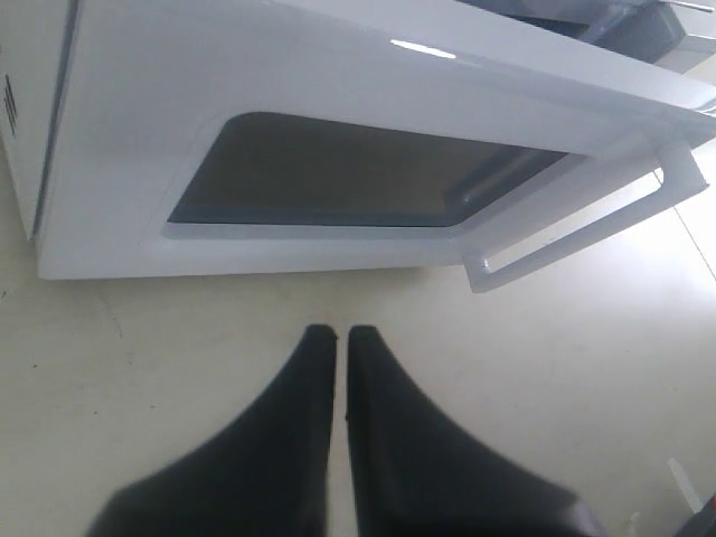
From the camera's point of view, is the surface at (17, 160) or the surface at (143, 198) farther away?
surface at (17, 160)
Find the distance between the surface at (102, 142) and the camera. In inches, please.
8.5
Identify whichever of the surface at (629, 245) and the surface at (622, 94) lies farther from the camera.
surface at (629, 245)
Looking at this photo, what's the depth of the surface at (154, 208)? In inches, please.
10.8
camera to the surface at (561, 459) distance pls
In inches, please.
19.3
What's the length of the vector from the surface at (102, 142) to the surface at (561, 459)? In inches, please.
17.8
